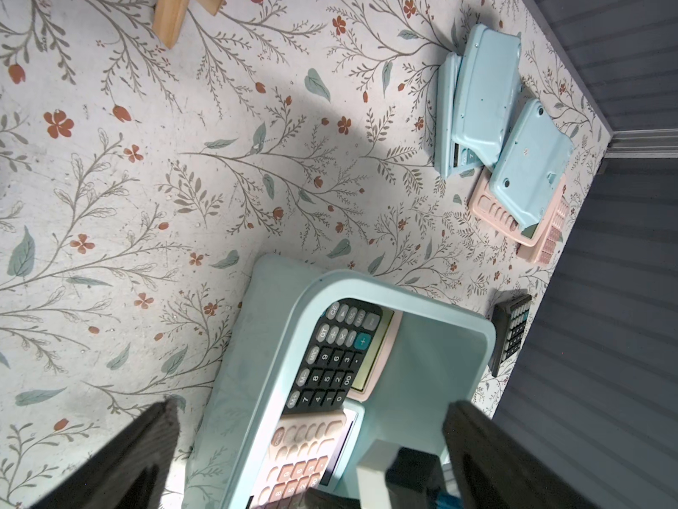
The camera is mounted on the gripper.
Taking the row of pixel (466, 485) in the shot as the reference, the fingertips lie above it.
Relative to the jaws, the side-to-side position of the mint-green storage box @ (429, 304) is 0.085 m to the right.
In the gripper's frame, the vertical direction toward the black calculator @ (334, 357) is down.
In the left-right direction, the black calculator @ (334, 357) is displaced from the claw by 0.027 m to the right.
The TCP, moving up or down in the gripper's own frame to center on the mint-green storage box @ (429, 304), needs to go 0.031 m down.
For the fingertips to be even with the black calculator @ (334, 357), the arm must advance 0.142 m.
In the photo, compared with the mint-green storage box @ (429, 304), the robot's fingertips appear lower.
